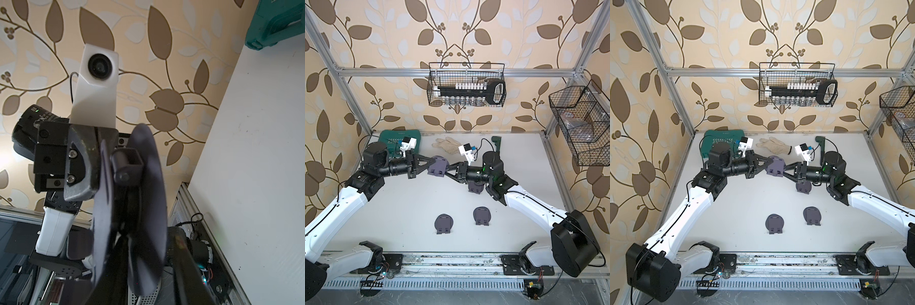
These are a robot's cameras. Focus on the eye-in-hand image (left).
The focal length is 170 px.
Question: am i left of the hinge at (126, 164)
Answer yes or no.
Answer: no

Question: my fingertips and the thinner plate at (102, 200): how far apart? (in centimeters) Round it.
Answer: 4 centimeters from the fingertips.

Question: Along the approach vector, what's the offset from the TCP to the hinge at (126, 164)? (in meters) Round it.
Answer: Close to 0.01 meters.

